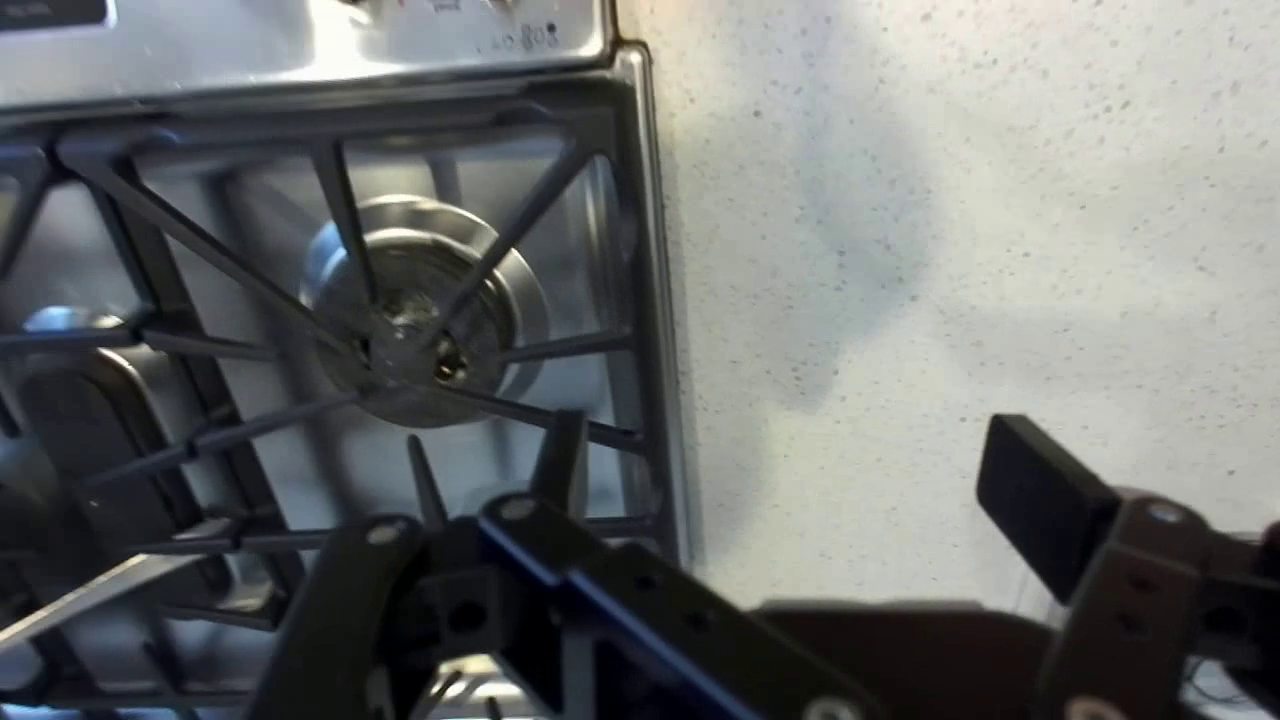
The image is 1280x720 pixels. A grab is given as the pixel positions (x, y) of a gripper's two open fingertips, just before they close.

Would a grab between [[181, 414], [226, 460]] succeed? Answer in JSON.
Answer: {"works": true}

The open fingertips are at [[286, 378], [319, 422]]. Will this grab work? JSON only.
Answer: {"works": false, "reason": "off_balance"}

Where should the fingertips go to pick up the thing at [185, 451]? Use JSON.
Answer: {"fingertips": [[187, 416], [224, 457]]}

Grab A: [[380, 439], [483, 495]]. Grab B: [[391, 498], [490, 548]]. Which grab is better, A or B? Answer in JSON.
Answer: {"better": "A", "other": "misses"}

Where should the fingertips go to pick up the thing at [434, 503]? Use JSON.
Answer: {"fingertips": [[409, 474], [445, 452]]}

